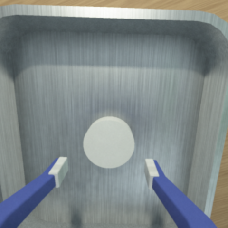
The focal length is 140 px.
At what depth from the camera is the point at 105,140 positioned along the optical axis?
0.527ft

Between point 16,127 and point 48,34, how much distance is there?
114 millimetres

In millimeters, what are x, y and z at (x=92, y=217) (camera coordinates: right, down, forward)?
(-30, 148, 205)

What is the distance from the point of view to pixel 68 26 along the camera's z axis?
141 mm

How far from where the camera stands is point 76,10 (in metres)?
0.119

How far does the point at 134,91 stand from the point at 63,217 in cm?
20.3

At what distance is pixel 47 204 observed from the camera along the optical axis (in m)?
0.203

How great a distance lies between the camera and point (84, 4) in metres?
0.154

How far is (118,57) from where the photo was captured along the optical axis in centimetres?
16.1

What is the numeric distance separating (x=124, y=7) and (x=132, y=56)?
0.167 feet

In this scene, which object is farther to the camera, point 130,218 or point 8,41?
point 130,218

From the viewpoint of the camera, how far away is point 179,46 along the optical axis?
156 mm

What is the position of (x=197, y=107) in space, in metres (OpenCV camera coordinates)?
(0.102, -0.008, 0.169)

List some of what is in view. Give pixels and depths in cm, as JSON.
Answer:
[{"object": "cap", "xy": [109, 142], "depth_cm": 16.1}, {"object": "tray", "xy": [93, 79], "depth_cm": 16.6}]

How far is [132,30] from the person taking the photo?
0.145 meters

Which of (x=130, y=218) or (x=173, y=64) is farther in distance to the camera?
(x=130, y=218)

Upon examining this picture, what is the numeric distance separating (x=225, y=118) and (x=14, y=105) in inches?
8.98
